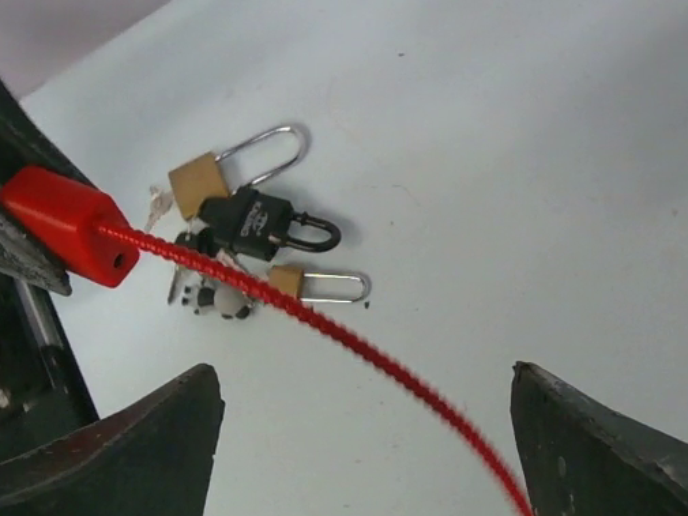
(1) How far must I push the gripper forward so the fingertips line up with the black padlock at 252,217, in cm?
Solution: 27.6 cm.
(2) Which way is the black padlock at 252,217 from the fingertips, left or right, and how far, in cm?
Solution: Left 9.3 cm.
